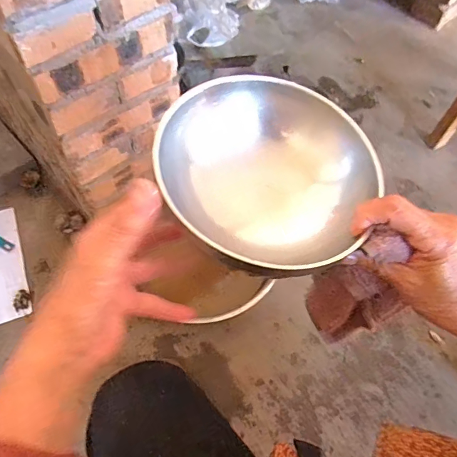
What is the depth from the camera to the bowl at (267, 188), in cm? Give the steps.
Edge pixels: (154, 176), (383, 176)
Actual size across the view ≈ 17.1 cm
Apparent size = 383 - 154 = 229 px
Focal length ≈ 430 px
Distance from the camera = focal length * actual size / apparent size = 430 * 17.1 / 229 = 32.1 cm
